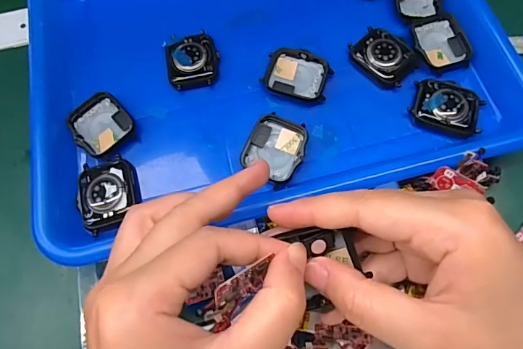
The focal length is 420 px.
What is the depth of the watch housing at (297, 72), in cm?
30.0
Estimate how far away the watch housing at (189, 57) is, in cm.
30.6
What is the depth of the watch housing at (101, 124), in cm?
28.7
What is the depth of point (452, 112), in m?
0.281
